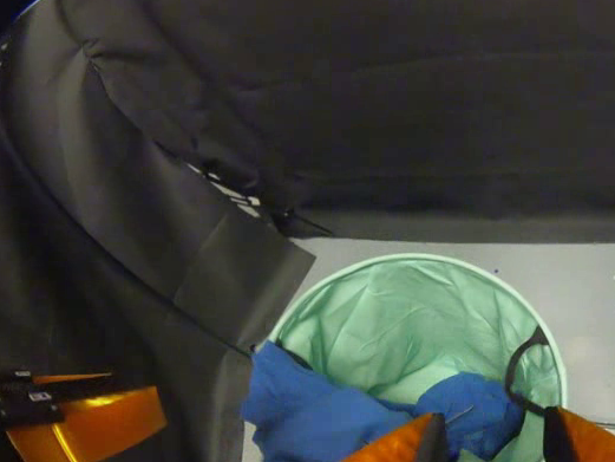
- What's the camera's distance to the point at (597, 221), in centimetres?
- Seen from the camera, the point at (597, 221) lies at a depth of 84 centimetres.
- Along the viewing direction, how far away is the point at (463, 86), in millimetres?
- The point at (463, 86) has a depth from the camera of 652 millimetres.
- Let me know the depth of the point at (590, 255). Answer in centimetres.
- The point at (590, 255) is at a depth of 92 centimetres.
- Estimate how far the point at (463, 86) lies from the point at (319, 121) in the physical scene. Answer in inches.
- Measured point to point, the point at (319, 121) and the point at (463, 86) are 13 inches apart.
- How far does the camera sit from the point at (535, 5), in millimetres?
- Measured from the camera, the point at (535, 5) is 452 millimetres away.
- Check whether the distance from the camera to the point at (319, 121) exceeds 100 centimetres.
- nope
